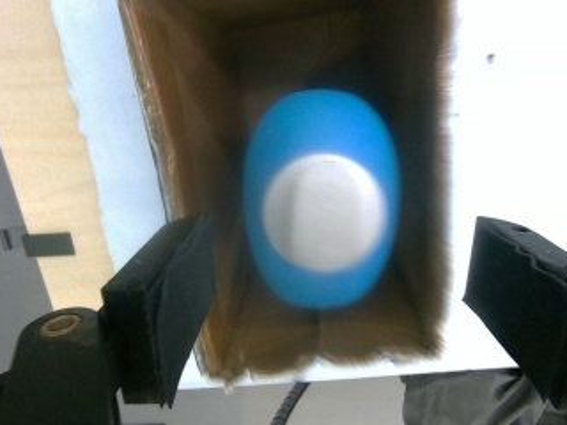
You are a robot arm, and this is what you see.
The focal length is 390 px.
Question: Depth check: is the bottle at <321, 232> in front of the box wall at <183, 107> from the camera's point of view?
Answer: yes

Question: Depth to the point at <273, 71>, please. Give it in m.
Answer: around 0.273m

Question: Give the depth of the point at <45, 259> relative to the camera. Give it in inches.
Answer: around 13.9in

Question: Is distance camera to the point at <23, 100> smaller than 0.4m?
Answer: yes

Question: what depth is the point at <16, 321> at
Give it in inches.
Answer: around 45.6in

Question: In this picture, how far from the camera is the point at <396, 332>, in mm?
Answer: around 154mm

